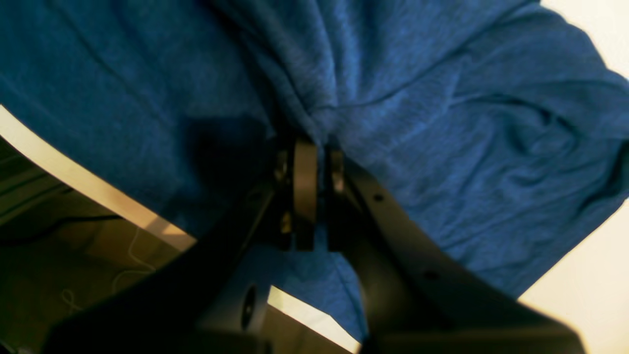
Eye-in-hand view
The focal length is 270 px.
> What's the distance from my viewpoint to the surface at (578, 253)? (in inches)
7.9 inches
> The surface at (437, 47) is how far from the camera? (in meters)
0.121 meters
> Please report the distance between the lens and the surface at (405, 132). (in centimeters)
13.2 centimeters
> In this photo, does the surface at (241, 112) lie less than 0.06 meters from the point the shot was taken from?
Nope
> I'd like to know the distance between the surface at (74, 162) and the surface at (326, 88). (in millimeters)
129 millimeters
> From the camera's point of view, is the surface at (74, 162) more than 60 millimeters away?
Yep
